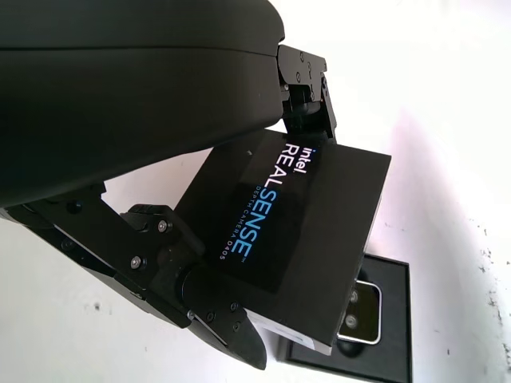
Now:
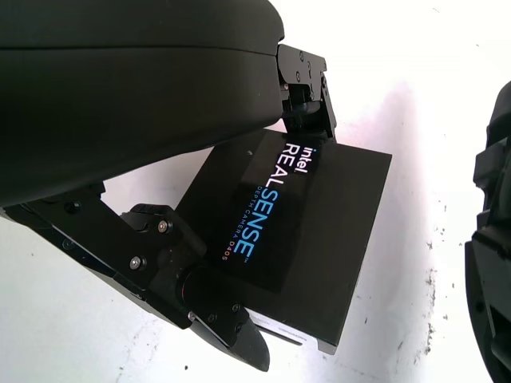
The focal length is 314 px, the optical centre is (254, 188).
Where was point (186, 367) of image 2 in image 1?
out of view
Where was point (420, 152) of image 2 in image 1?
[449, 183]
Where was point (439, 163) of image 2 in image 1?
[468, 191]
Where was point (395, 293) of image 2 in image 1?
[465, 320]
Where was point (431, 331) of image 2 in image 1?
[507, 350]
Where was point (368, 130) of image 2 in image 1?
[399, 173]
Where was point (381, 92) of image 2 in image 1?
[401, 136]
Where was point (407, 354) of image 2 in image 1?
[493, 378]
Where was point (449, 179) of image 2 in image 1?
[482, 203]
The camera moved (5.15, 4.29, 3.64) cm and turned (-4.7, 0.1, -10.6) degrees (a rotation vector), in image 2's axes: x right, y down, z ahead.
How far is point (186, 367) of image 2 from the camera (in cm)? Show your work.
In image 1: out of view, so can't triangulate
Depth by eye ≈ 21.1 cm
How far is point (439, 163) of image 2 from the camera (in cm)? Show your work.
In image 1: (468, 191)
Lens distortion: small
Without the rotation = (468, 191) rotated by (4.7, -0.1, 10.6) degrees = (465, 205)
Shift in y = 205 - 163 = 42 px
Pixels from centre = 205 - 188 = 17 px
Depth = (focal length × move down - pixels from centre × move ahead) / shift = (314 × 4.29 - 17 × 3.64) / 42 = (1347.06 - 61.88) / 42 = 1285.18 / 42 = 30.6 cm
